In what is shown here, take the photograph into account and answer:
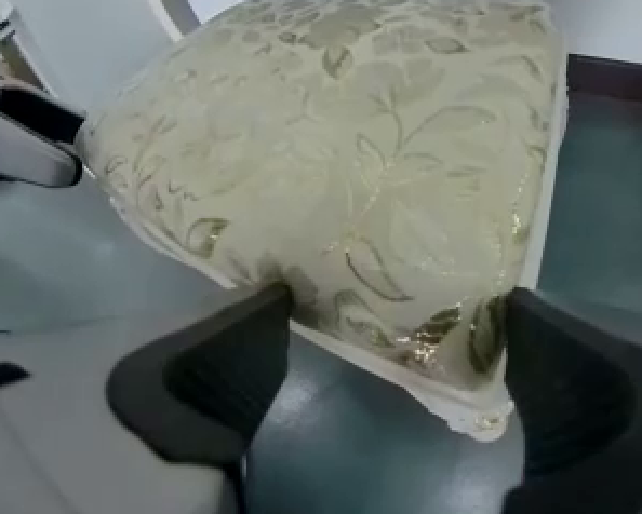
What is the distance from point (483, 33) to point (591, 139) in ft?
2.159

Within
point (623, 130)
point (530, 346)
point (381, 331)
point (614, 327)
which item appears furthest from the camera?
point (623, 130)

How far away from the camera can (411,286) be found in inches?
3.57

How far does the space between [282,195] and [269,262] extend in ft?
0.074

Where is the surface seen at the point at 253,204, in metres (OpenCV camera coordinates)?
(-0.024, -0.018, 0.116)

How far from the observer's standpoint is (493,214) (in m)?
0.087

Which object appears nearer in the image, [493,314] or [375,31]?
[493,314]

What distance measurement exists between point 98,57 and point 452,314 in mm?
1381

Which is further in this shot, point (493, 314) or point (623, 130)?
point (623, 130)

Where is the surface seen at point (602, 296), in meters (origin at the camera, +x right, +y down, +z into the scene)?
(0.439, 0.102, 0.428)

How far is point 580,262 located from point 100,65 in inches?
59.24

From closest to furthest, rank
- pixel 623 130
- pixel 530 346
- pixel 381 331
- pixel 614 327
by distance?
pixel 614 327 < pixel 530 346 < pixel 381 331 < pixel 623 130

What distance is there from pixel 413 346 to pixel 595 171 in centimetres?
66.4

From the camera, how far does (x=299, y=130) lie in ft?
0.379

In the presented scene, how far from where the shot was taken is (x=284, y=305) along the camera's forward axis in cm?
10.0

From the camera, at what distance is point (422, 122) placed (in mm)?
98

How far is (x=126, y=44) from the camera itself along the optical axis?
3.250 ft

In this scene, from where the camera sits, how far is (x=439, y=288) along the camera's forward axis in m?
0.087

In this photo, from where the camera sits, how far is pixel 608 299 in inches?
16.60

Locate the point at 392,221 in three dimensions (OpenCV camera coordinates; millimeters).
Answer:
(21, -10, 96)

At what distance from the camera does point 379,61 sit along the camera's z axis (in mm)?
109

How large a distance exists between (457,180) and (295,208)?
0.175ft

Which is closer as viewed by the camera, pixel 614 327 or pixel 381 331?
pixel 614 327
